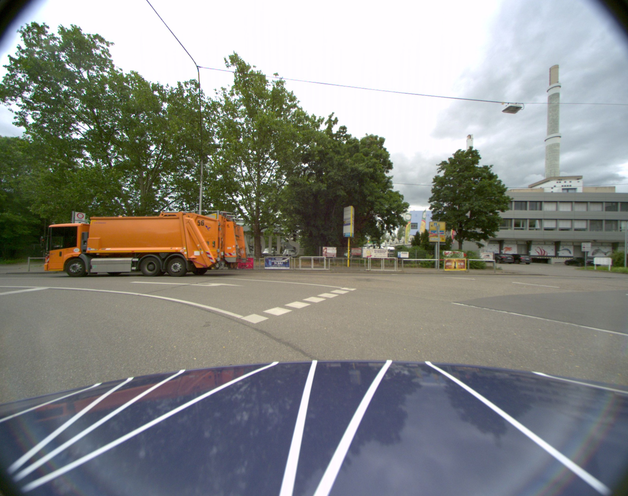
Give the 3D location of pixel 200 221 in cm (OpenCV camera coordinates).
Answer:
(-594, -148, 1141)

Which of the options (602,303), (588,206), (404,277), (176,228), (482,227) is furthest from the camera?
(588,206)

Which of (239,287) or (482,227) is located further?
(482,227)

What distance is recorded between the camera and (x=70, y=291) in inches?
312

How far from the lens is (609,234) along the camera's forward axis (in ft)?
125

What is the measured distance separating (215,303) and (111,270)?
8.82 m

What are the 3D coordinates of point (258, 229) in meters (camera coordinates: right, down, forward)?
(-5.48, -2.05, 21.43)

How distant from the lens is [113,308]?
5.83 metres

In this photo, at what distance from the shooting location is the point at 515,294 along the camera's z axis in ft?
27.3

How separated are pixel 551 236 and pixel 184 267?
55.3 metres

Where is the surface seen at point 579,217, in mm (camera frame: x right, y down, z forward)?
(45874, -5665, 38345)

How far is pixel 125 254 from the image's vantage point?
1124 cm

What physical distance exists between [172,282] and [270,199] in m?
9.22

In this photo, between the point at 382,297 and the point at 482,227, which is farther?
the point at 482,227

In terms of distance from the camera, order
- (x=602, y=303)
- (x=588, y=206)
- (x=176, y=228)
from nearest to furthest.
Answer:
(x=602, y=303) < (x=176, y=228) < (x=588, y=206)

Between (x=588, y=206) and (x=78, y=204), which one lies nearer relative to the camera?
(x=78, y=204)

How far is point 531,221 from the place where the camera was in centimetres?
4060

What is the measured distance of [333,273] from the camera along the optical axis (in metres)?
15.8

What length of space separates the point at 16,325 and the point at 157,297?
270 centimetres

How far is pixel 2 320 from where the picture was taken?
16.1 ft

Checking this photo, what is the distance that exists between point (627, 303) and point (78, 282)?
21607 mm

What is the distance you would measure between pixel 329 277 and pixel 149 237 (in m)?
9.84

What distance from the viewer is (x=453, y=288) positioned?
944 centimetres
